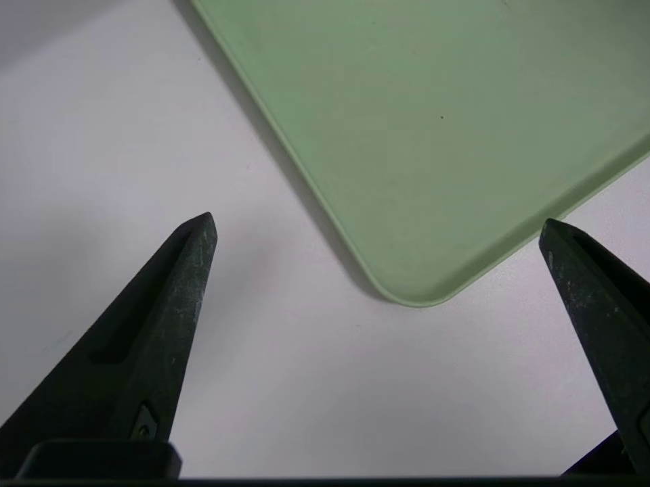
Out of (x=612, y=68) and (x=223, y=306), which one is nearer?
(x=223, y=306)

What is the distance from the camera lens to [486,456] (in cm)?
25.6

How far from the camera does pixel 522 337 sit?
0.848 feet

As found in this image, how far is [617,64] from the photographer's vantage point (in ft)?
0.87

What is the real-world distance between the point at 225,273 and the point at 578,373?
0.732 ft

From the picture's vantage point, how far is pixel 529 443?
0.852 feet

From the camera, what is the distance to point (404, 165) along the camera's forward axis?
0.25 metres

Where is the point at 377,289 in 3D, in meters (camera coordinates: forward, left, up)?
(0.247, -0.030, -0.026)

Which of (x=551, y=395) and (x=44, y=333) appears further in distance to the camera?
(x=551, y=395)

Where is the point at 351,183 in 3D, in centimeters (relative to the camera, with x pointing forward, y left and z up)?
(24.2, -1.5, 3.3)

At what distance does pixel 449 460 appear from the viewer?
0.25 meters

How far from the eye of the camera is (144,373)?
7.9 cm

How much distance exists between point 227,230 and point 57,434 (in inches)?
6.91

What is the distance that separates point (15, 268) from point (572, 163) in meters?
0.32

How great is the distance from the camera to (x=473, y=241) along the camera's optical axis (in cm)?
25.2

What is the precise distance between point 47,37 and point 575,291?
0.26 meters

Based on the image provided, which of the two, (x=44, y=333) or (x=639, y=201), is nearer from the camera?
(x=44, y=333)

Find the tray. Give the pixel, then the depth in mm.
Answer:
(453, 136), 250 mm
